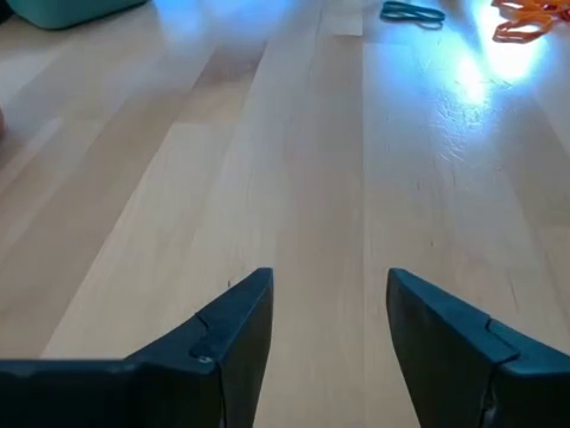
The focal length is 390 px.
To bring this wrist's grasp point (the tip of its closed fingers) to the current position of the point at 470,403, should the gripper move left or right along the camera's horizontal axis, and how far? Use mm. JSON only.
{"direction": "right", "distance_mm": 18}

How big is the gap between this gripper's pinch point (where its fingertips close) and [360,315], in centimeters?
7.3

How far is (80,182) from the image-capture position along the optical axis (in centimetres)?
23.8

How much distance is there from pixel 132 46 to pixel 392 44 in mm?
245

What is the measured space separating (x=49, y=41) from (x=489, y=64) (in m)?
0.41

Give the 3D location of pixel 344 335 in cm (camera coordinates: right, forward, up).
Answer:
(2.6, 16.7, -5.3)

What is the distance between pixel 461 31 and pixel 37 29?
429 mm

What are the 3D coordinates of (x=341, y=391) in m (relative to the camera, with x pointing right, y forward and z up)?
(0.022, 0.150, -0.070)

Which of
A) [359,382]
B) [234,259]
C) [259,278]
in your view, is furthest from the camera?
[234,259]

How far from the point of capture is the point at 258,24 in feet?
1.30

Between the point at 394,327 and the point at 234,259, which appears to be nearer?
the point at 394,327

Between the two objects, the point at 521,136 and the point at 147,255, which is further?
the point at 521,136

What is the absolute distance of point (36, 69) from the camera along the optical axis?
1.106ft

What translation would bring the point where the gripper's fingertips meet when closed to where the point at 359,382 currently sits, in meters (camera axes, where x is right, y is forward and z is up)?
(0.016, 0.044, -0.048)

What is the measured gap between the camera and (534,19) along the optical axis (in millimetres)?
399

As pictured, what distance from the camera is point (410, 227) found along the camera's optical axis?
20.8cm

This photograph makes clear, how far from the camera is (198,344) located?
0.06 metres

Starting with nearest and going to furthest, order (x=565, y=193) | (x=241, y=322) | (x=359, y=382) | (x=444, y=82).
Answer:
(x=241, y=322) < (x=359, y=382) < (x=565, y=193) < (x=444, y=82)

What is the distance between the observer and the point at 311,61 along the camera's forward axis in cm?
34.2

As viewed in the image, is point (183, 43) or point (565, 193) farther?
point (183, 43)

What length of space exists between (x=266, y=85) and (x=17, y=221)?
0.652 feet

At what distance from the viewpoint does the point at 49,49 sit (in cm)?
36.4

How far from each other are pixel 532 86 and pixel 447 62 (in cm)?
7.3

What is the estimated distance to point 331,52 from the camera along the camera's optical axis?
352 millimetres

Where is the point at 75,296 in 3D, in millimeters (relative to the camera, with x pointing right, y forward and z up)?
(-99, 184, -39)

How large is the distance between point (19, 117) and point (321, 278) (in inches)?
10.10

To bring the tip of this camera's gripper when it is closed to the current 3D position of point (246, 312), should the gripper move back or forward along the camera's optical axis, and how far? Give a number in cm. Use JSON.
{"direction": "back", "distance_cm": 3.3}
